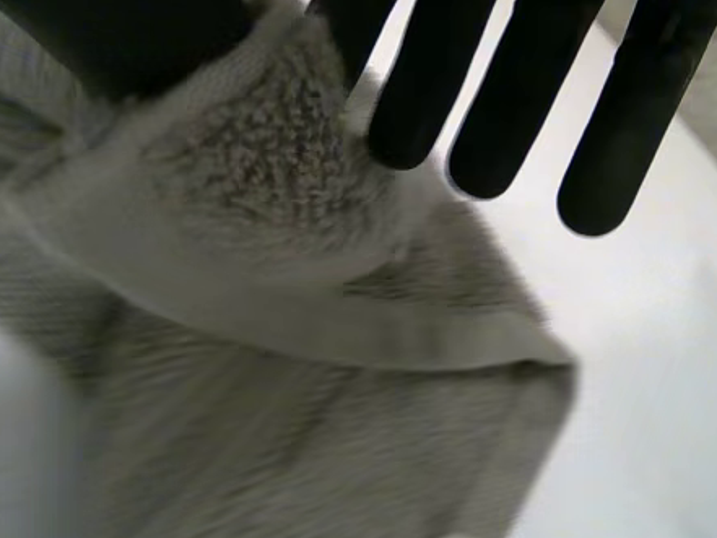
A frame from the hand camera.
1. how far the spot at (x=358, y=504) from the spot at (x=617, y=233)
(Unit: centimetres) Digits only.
24.6
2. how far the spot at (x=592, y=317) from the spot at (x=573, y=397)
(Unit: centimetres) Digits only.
5.4
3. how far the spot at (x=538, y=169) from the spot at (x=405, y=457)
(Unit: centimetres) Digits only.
20.3
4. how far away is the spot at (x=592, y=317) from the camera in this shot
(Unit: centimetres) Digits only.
28.9
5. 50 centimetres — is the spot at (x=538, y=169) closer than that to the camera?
yep
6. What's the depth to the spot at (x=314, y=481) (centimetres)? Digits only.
16.8
